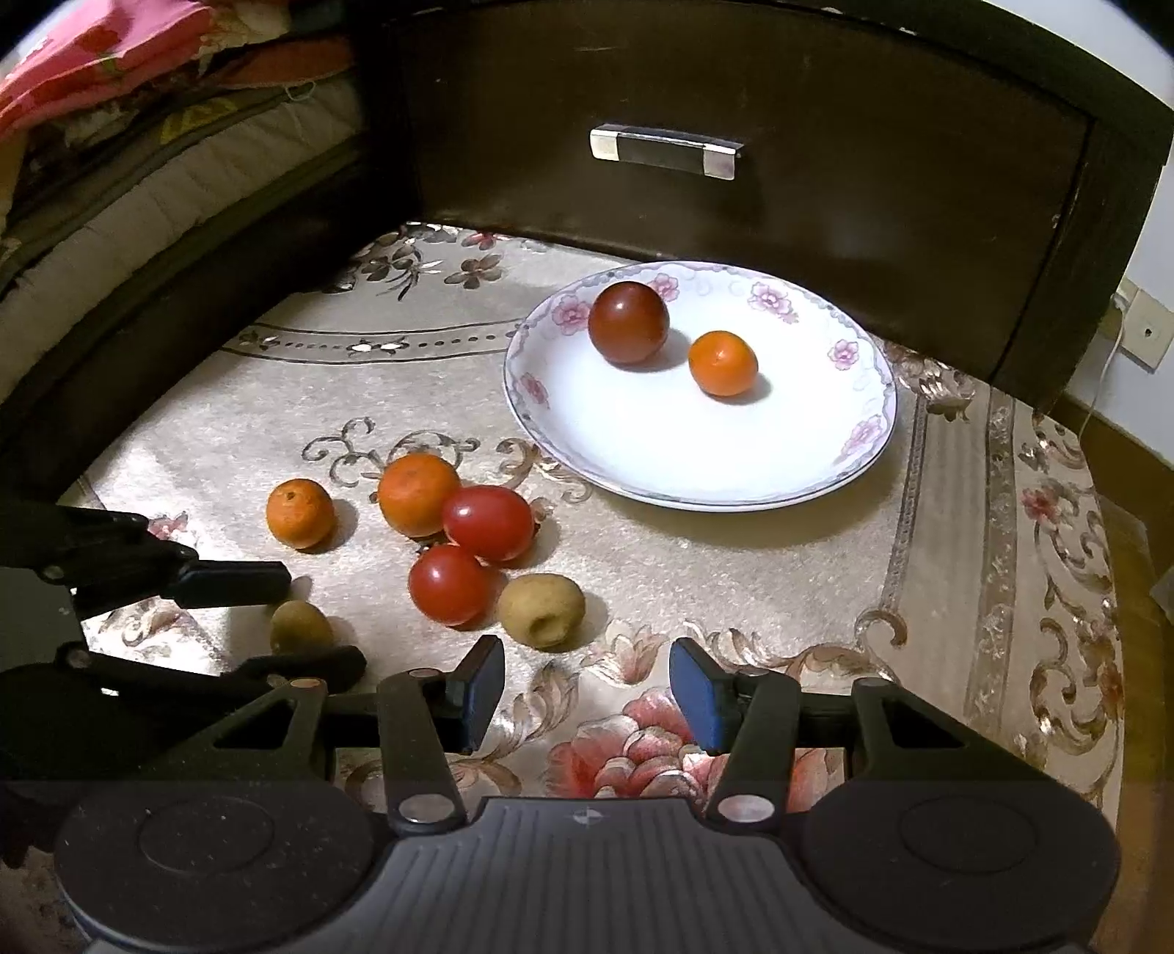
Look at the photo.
measured depth of the small orange near column 723, row 363: 23.4 cm
the white floral plate near column 660, row 455 distance from lens: 23.3 cm
the metal handle near column 664, row 153 vs the patterned tablecloth near column 954, row 587 farther: the metal handle
range the white floral plate near column 660, row 455 to the metal handle near column 664, row 153: 17.7 cm
the dark red tomato near column 629, row 323 width: 4.0 cm
